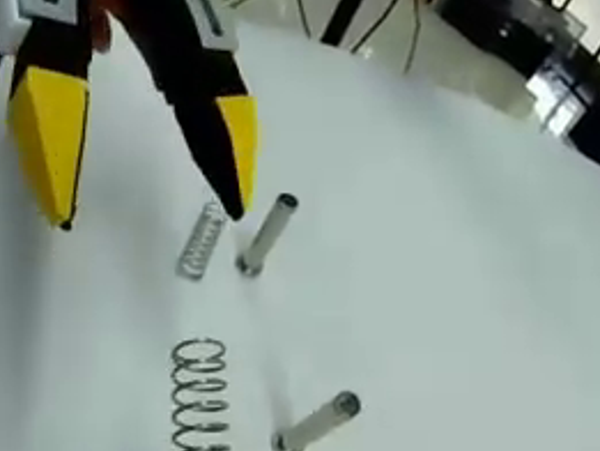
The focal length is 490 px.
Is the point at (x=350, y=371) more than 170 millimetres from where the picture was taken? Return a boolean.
True
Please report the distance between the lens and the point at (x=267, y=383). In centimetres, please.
24 centimetres
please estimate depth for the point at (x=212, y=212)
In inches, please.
12 inches
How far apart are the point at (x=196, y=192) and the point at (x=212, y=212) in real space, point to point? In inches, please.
1 inch
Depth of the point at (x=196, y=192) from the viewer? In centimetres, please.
31 centimetres
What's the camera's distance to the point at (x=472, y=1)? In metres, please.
4.41 metres
